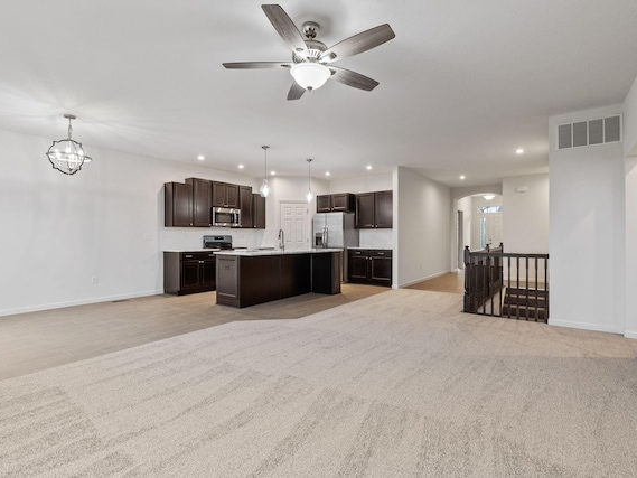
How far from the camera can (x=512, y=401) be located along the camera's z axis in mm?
2412

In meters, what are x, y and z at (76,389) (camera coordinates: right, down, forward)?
(-1.81, 1.12, 2.59)

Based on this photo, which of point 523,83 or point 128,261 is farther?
point 128,261

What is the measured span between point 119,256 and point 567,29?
6.92 metres

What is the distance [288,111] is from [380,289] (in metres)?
4.66

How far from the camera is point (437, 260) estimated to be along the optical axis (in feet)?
33.5

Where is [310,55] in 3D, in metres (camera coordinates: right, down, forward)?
(-0.06, -1.37, 2.61)

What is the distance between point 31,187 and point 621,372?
7.58 meters

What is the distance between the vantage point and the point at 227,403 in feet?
7.76

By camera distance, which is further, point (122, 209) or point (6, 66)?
point (122, 209)

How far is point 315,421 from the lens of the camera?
84.3 inches

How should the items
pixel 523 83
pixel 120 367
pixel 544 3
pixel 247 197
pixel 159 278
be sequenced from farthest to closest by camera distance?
pixel 247 197
pixel 159 278
pixel 523 83
pixel 120 367
pixel 544 3

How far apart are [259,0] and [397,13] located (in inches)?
38.2

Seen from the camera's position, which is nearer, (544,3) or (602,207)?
(544,3)

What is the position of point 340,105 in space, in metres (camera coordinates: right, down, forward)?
(0.27, -1.60, 4.21)

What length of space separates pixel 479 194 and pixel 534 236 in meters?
2.70

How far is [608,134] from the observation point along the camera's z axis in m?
4.20

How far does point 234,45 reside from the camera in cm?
288

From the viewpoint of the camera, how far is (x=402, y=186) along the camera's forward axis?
7.98 m

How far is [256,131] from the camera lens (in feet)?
17.1

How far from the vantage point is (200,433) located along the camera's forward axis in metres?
2.00

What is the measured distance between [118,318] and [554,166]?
619 centimetres

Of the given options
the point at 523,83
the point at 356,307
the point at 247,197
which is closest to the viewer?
the point at 523,83
